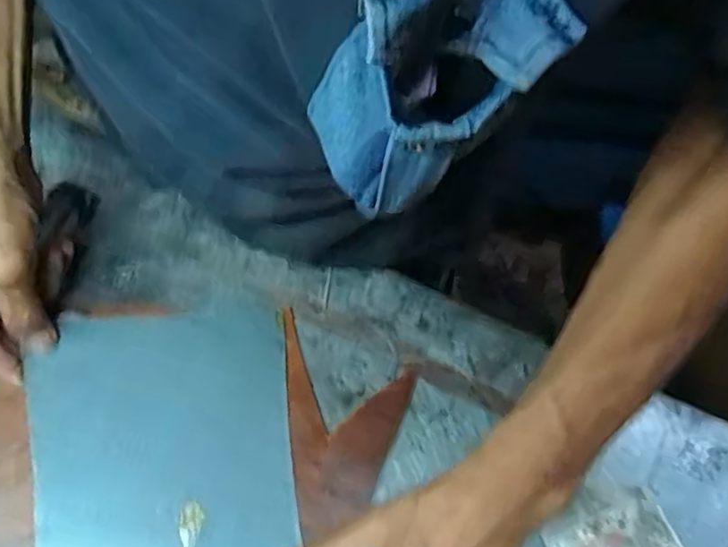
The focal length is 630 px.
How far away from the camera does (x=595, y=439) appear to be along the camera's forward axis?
0.32 metres

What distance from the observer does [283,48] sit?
0.27 meters

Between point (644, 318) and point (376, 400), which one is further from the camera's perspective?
point (376, 400)

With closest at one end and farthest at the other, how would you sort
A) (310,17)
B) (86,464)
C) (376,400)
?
(310,17)
(86,464)
(376,400)

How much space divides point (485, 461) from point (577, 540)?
10.0cm

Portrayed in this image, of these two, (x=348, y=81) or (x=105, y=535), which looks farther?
(x=105, y=535)

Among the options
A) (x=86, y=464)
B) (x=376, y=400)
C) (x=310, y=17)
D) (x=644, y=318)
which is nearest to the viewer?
(x=310, y=17)

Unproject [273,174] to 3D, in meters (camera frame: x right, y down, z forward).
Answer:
(-0.047, -0.048, 0.324)

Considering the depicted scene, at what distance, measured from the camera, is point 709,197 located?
0.32 m

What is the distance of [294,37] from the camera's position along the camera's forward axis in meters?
0.26

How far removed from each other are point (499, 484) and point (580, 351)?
77mm

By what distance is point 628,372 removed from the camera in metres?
0.32

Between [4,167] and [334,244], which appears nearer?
[4,167]

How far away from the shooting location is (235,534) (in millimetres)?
347

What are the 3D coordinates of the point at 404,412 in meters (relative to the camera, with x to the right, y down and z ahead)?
(0.025, 0.090, 0.395)

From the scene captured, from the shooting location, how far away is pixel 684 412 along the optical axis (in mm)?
410

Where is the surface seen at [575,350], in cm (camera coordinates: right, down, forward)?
(10.4, 4.1, 32.4)

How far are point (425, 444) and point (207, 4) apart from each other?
0.27m

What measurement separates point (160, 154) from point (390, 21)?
0.18 metres

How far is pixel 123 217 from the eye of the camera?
447 mm

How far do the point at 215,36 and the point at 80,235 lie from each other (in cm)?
21.6

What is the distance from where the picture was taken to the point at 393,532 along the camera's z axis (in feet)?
1.04

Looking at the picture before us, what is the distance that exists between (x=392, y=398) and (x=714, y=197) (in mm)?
198
